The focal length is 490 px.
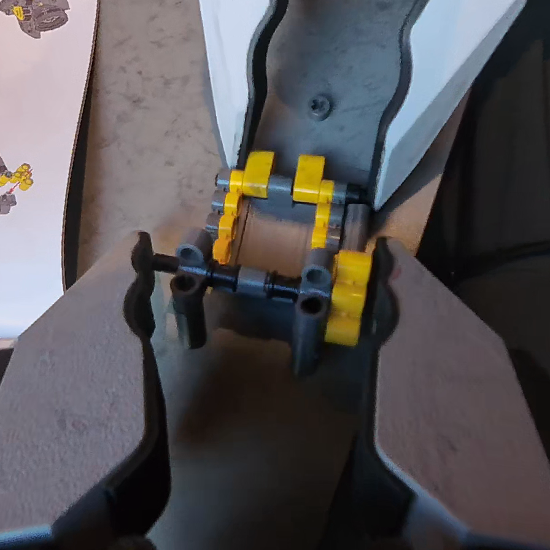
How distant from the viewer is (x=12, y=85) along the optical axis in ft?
0.558

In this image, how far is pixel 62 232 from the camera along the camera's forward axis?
0.145 m

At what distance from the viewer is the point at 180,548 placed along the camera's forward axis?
0.437 ft

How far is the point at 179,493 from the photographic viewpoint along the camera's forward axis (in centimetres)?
13.7

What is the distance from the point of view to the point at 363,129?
16.7 centimetres

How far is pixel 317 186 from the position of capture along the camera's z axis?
148mm

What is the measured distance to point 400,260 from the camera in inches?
4.59

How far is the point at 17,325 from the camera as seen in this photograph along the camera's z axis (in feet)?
0.482
